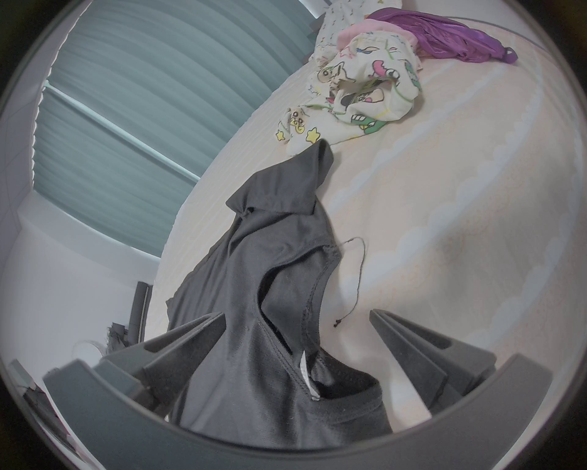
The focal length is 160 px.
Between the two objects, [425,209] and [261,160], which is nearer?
[425,209]

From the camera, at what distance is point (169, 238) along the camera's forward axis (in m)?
1.01

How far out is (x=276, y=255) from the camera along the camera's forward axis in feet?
0.51

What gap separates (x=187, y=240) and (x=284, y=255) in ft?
1.74

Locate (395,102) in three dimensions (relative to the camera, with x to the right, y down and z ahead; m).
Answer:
(0.104, -0.134, 0.113)

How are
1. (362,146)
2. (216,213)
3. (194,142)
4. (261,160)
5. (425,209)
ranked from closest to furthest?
1. (425,209)
2. (362,146)
3. (261,160)
4. (216,213)
5. (194,142)

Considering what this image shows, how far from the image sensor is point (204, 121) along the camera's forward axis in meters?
1.05

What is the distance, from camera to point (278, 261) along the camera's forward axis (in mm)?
145

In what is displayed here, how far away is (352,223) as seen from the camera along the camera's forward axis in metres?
0.13

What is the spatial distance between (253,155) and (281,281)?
36.9 cm

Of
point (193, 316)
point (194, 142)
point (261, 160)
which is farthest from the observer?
point (194, 142)

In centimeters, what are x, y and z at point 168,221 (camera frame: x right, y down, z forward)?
(-154.1, -16.5, 165.5)

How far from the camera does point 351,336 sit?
0.09m

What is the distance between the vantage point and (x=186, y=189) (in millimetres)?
1454

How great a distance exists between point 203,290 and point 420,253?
1.004 feet

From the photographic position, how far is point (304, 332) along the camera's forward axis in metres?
0.10

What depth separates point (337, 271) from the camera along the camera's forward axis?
0.394ft

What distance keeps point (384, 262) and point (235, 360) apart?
160 mm

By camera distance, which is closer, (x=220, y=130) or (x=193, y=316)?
(x=193, y=316)

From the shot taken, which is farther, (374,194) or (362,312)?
(374,194)

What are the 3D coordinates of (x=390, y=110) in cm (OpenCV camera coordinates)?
(10.2, -13.0, 12.2)

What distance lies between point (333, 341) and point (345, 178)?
145 millimetres

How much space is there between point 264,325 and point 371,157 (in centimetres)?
18.4
